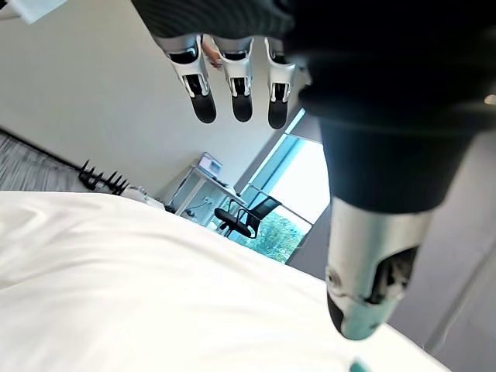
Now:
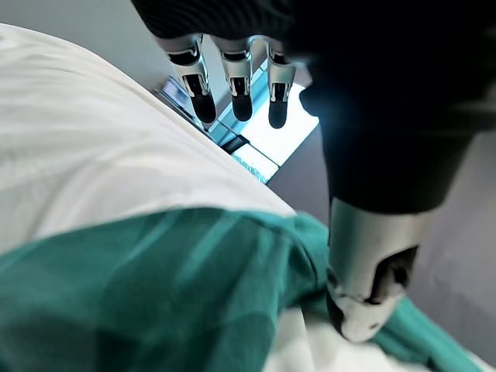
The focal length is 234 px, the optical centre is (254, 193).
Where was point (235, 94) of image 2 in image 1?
on the gripper
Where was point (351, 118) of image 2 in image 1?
on the gripper
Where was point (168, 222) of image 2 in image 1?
out of view
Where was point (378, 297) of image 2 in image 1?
on the gripper
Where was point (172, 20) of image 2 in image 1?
on the gripper
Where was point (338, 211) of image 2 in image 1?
on the gripper
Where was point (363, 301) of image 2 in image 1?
on the gripper
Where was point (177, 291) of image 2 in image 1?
out of view
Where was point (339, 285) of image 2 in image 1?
on the gripper
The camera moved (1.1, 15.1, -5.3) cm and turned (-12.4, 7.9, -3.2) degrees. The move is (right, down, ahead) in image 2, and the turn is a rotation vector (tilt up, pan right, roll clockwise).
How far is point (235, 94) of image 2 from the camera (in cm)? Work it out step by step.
In image 1: it moves with the camera, so can't triangulate
Estimated depth ≈ 18.5 cm
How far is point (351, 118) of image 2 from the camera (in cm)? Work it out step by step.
In image 1: it moves with the camera, so can't triangulate
Estimated depth ≈ 5.2 cm
